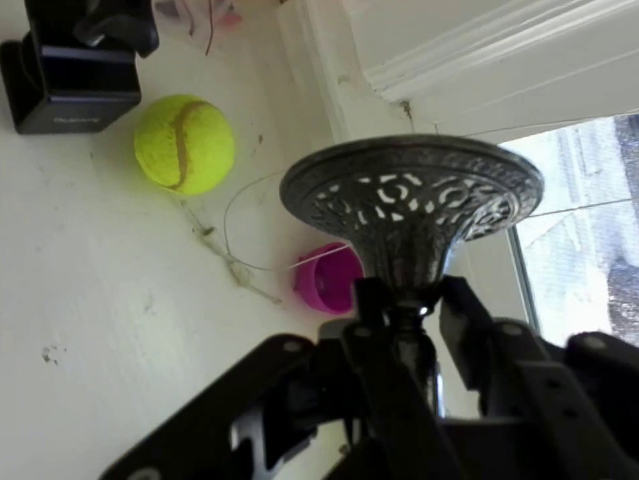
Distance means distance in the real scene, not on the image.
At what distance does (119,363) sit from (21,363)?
5.5 centimetres

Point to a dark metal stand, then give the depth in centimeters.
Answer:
(421, 179), 14.7 centimeters

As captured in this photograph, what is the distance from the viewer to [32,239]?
0.29 m

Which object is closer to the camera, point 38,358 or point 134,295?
point 38,358

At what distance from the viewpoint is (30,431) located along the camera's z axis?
277 mm

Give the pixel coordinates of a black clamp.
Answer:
(82,73)

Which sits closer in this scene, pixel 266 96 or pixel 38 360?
pixel 38 360

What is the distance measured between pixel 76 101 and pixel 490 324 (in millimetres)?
230

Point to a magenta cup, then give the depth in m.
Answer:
(327, 281), 0.424 m

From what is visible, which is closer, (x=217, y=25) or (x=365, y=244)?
(x=365, y=244)

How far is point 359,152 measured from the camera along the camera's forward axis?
0.14 meters

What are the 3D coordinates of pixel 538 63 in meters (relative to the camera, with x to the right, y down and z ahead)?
(0.155, -0.125, 0.345)

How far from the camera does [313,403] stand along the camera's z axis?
0.12 m

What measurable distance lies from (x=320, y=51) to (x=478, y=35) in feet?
0.39

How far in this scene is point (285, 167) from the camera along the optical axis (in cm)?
42.9

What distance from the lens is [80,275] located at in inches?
11.99

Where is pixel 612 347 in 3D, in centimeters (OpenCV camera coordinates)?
(7.1, 2.6, 11.7)

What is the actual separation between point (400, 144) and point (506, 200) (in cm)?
4.2

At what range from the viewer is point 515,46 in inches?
13.56

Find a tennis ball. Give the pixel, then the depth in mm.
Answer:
[184, 144], 303 mm

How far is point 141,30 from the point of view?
0.23m
